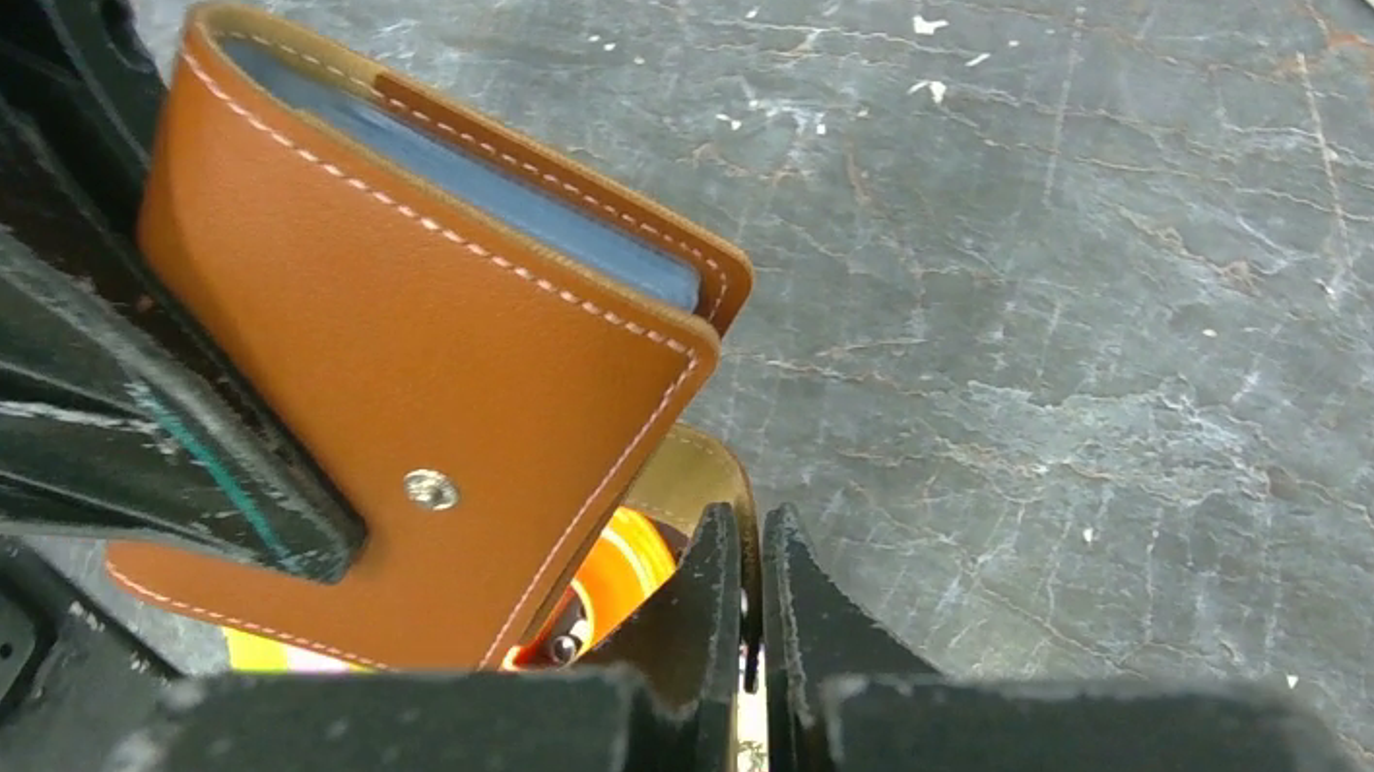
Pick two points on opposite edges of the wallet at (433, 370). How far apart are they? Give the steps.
Actual size ≈ 9.1 cm
Edges: (184, 303), (726, 450)
Size in the image = √((726 - 184)² + (450 - 303)²) = 562 px
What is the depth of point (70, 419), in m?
0.115
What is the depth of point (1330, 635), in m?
0.251
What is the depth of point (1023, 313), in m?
0.278
